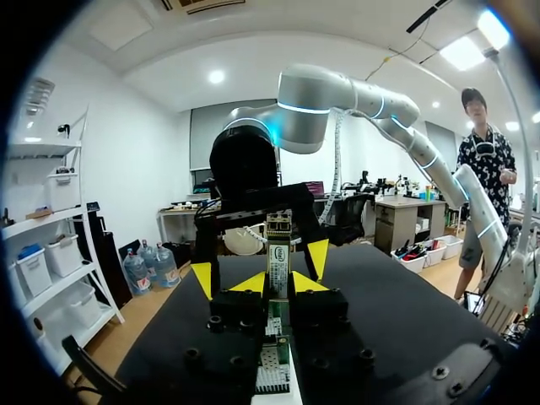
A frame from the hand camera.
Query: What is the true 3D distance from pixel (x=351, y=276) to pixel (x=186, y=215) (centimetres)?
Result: About 319.8 cm
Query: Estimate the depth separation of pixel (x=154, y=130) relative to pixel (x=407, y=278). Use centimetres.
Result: About 176.8 cm
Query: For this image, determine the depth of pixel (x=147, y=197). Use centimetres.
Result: About 206.2 cm
